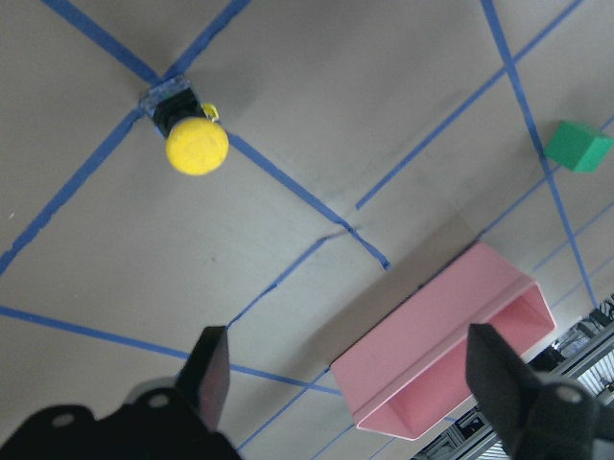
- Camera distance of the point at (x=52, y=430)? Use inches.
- 3.6 inches.
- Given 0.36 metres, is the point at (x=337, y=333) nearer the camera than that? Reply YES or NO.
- NO.
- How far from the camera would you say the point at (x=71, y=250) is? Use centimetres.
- 36.7 centimetres.
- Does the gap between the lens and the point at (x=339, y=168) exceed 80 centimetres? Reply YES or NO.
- NO.
